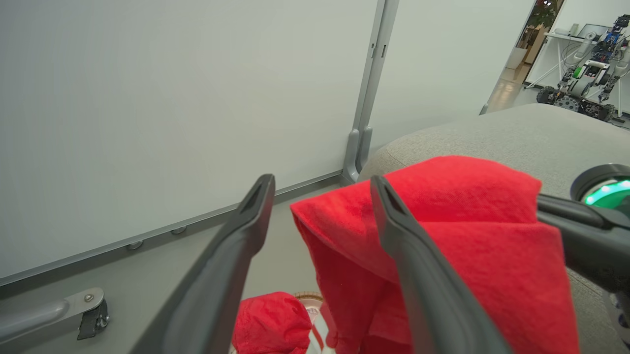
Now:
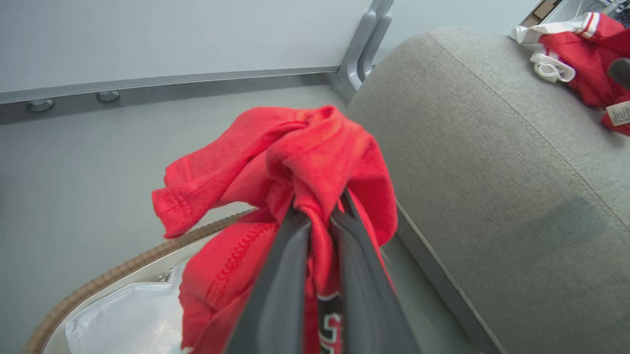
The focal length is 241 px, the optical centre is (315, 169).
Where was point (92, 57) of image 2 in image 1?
[172, 209]
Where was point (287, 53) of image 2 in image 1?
[298, 173]
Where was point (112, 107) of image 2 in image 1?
[182, 237]
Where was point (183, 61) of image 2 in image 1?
[228, 197]
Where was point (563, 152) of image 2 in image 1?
hidden
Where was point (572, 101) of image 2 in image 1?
hidden
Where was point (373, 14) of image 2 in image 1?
[356, 131]
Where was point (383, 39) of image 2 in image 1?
[370, 143]
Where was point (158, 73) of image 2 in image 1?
[213, 209]
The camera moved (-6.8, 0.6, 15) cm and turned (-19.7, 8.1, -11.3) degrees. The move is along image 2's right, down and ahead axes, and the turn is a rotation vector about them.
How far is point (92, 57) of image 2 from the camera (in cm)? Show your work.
Match in image 1: (172, 209)
Lens distortion: too large to triangulate
Depth: about 35.4 cm
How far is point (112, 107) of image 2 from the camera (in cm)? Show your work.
Match in image 1: (182, 237)
Lens distortion: too large to triangulate
Depth: about 45.5 cm
